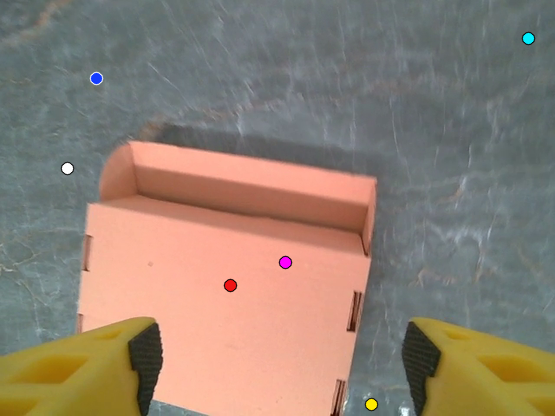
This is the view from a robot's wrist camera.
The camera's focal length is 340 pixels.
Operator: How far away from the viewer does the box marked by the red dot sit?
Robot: 17.0 cm
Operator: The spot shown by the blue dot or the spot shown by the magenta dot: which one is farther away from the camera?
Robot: the spot shown by the blue dot
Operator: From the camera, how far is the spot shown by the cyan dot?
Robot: 18.7 cm
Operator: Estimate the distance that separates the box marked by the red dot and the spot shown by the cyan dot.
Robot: 21.1 cm
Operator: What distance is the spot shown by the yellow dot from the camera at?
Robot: 20.5 cm
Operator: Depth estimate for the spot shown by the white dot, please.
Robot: 23.4 cm
